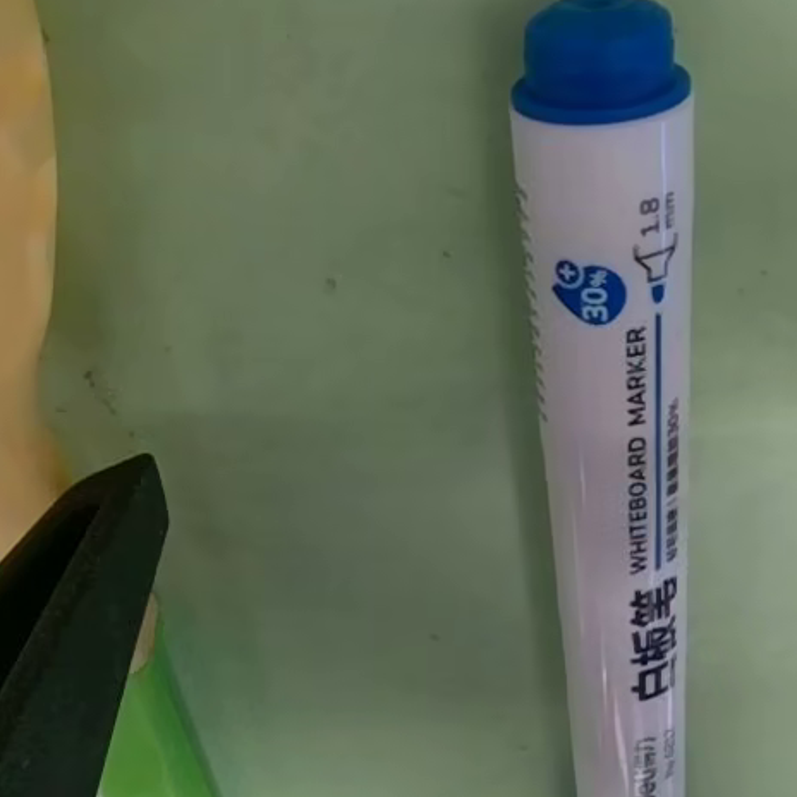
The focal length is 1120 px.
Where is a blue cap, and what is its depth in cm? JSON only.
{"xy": [602, 76], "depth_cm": 9.3}
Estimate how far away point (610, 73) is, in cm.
9.3
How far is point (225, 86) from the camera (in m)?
0.107
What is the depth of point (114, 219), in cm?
11.4
